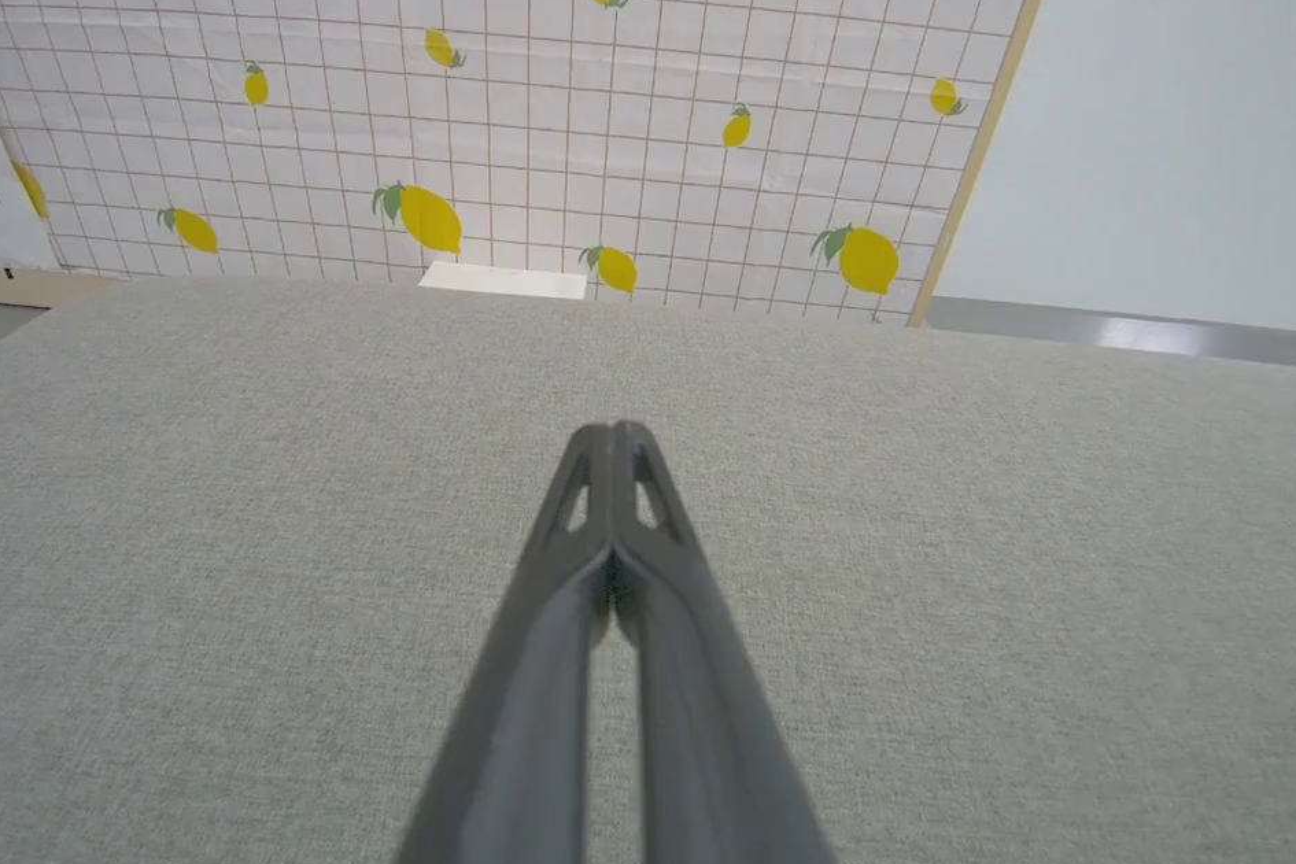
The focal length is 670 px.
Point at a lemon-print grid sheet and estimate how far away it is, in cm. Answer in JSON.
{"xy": [658, 110], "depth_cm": 80.4}
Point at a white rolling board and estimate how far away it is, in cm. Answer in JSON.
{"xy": [1225, 172], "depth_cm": 95.7}
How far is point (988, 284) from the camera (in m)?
1.090
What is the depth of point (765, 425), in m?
0.308
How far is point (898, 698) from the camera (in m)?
0.200
